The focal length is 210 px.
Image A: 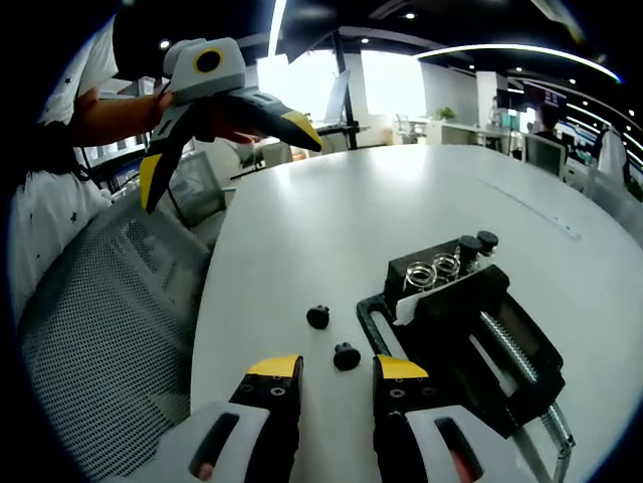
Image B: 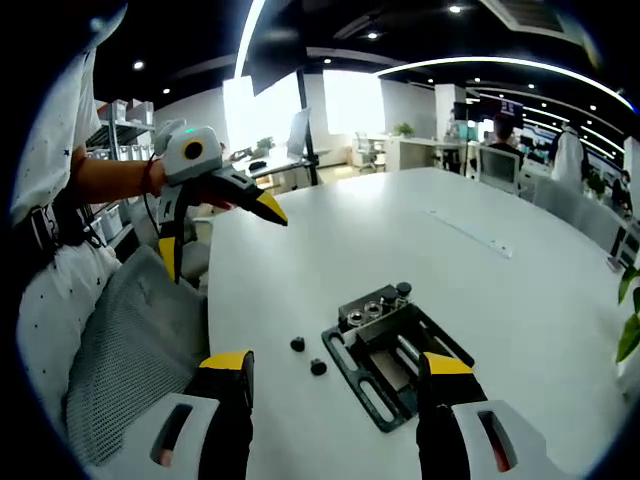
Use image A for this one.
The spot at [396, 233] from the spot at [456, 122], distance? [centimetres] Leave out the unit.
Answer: 468.5
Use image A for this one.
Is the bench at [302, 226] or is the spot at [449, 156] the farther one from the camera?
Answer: spot at [449, 156]
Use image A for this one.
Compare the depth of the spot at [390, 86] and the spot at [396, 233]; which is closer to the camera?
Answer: spot at [396, 233]
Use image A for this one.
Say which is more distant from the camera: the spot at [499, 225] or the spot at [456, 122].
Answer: spot at [456, 122]
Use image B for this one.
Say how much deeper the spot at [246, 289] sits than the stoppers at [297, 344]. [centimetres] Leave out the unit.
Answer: 11.1
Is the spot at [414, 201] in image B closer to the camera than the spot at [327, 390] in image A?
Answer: no
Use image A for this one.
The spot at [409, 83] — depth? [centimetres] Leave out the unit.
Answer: 352.0
